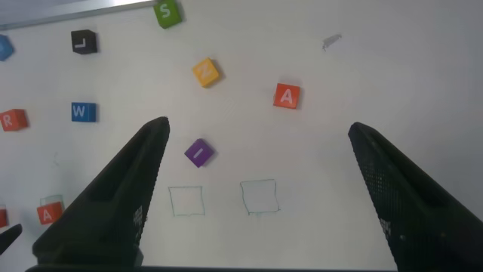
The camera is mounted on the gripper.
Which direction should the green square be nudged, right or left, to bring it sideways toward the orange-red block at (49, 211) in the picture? left
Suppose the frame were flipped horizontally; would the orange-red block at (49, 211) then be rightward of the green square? yes
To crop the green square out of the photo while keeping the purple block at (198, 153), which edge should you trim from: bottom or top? top
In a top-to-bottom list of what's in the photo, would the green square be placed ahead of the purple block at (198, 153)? yes
